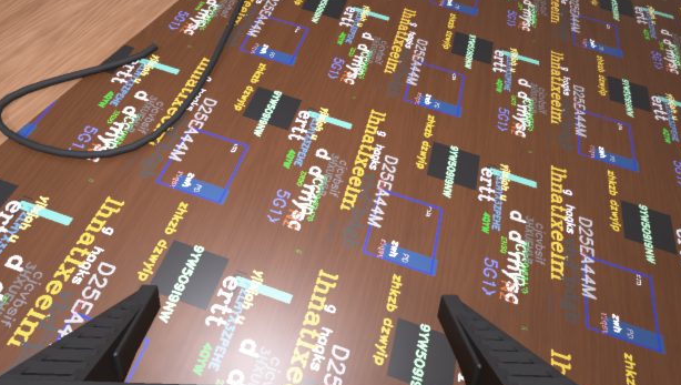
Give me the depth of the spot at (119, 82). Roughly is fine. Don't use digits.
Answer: Thirteen inches
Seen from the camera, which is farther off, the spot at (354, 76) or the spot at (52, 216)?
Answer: The spot at (354, 76)
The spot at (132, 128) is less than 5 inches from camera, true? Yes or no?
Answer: No
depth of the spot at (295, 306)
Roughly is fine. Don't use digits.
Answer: Ten inches
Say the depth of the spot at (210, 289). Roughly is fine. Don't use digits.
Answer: Ten inches
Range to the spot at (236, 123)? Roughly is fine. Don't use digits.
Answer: Thirteen inches
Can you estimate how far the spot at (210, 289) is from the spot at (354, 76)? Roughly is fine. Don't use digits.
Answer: Nine inches
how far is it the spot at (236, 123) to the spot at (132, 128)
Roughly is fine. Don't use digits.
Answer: Three inches
